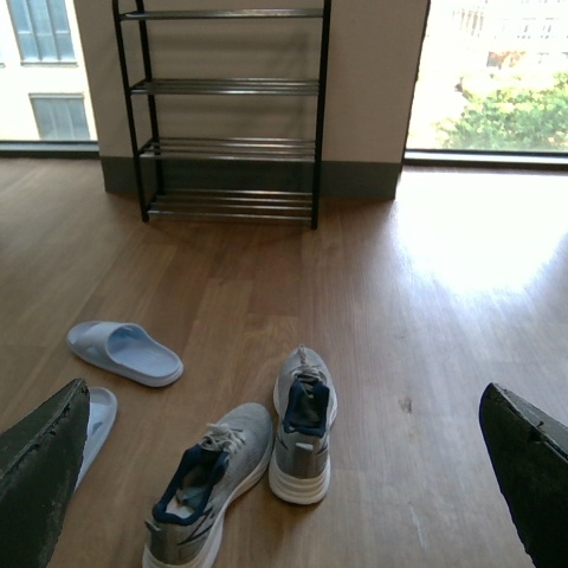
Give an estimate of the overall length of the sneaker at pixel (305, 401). 23 centimetres.
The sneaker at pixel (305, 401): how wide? 7 centimetres.
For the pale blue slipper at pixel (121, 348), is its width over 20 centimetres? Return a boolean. False
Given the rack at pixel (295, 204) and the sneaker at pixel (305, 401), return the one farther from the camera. The rack.
